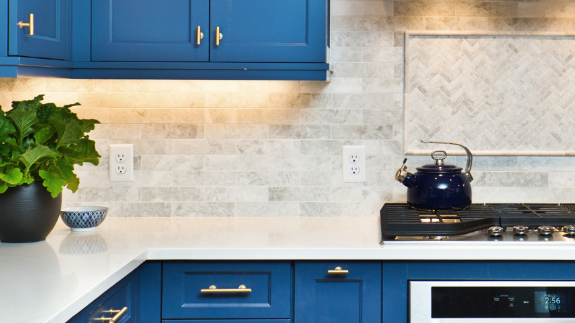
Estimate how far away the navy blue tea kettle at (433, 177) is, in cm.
270.1
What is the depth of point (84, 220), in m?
2.61
